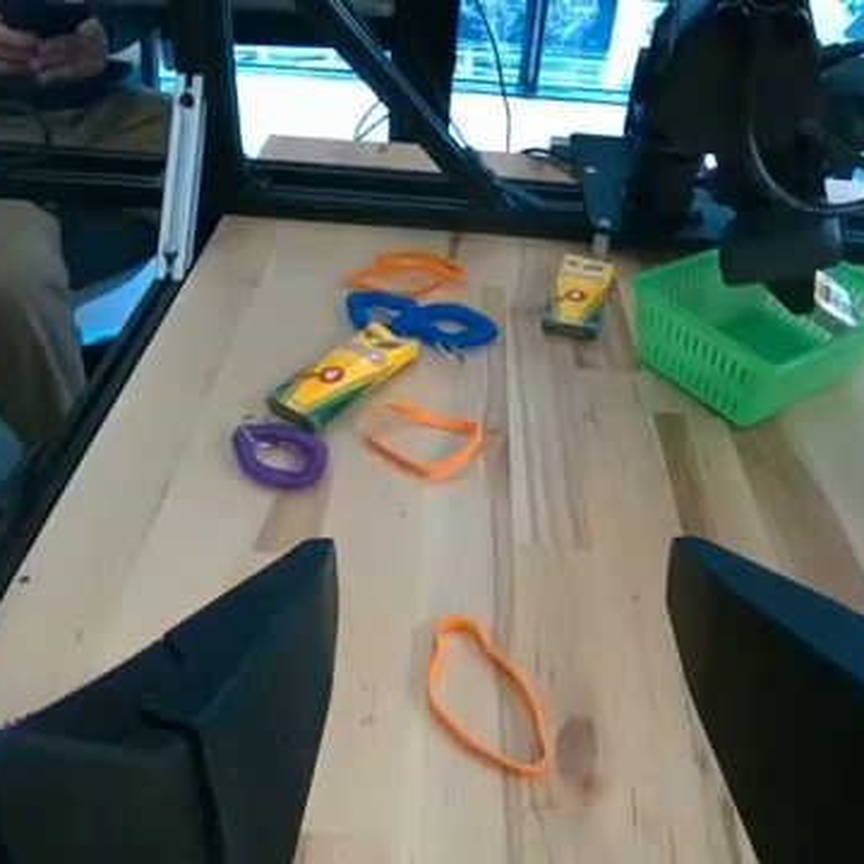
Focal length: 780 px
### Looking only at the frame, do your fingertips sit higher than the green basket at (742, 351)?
no

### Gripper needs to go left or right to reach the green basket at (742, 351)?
right

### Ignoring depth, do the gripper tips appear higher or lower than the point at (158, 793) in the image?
higher

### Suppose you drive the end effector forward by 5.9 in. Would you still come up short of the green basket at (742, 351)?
yes

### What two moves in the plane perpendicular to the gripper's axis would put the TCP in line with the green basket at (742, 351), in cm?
right: 15.5 cm and down: 5.5 cm

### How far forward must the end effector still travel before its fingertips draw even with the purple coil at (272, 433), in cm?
30.2 cm

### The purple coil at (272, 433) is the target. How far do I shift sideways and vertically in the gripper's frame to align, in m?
left: 0.106 m and down: 0.095 m

